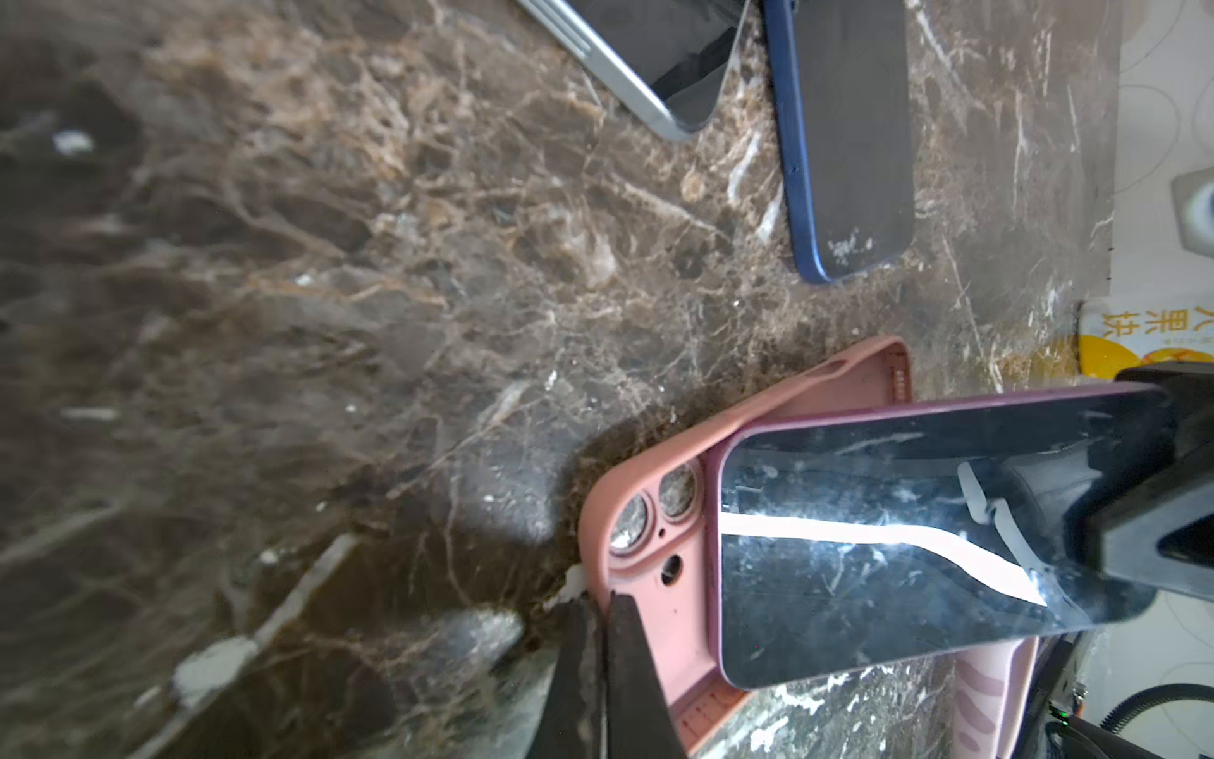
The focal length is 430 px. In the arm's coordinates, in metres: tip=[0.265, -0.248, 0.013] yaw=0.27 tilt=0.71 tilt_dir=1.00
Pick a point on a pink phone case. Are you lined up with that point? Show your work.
Pink phone case: pixel (664, 604)
Spot straight below the gripper: (583, 612)
Offset right in the picture ≈ 0.023 m
Offset up in the picture ≈ -0.003 m
Picture right, in the arm's axes = (cos(yaw), sin(yaw)) = (cos(0.27), sin(0.27)) = (0.964, 0.267)
Picture up, in the arm's axes = (-sin(yaw), cos(yaw)) = (-0.267, 0.964)
Move = offset right · picture right + offset up · picture up = 0.023 · (0.964, 0.267) + (-0.003) · (-0.267, 0.964) = (0.023, 0.003) m
New position = tip + move = (0.265, -0.248) + (0.023, 0.003) = (0.288, -0.245) m
Length of the move = √(0.023² + 0.003²) = 0.023 m
Lined up (within 0.02 m)? 0.023 ≥ 0.02, so no
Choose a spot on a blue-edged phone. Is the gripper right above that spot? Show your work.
Blue-edged phone: pixel (836, 43)
Spot straight below the gripper: (583, 612)
Offset right in the picture ≈ 0.082 m
Offset up in the picture ≈ 0.147 m
Picture right, in the arm's axes = (cos(yaw), sin(yaw)) = (cos(0.27), sin(0.27)) = (0.964, 0.267)
Picture up, in the arm's axes = (-sin(yaw), cos(yaw)) = (-0.267, 0.964)
Move = offset right · picture right + offset up · picture up = 0.082 · (0.964, 0.267) + 0.147 · (-0.267, 0.964) = (0.040, 0.164) m
New position = tip + move = (0.265, -0.248) + (0.040, 0.164) = (0.305, -0.084) m
Length of the move = √(0.040² + 0.164²) = 0.169 m
Lined up (within 0.02 m)? 0.169 ≥ 0.02, so no
